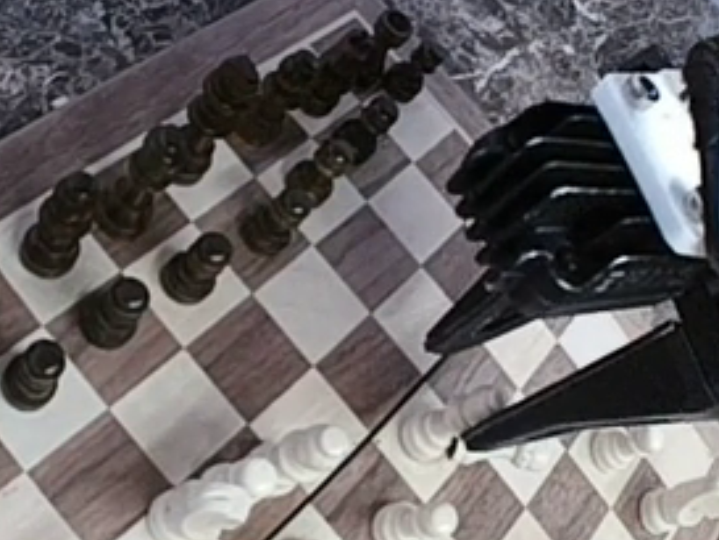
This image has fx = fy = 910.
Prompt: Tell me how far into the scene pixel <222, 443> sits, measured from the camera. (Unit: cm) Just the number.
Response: 25.8

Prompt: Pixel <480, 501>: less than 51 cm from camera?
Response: yes

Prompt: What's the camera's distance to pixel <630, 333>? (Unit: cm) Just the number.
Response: 36.7

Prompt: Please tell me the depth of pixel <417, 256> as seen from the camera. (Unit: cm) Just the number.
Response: 32.3

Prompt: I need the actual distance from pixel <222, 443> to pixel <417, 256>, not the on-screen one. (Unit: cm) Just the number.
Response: 10.4

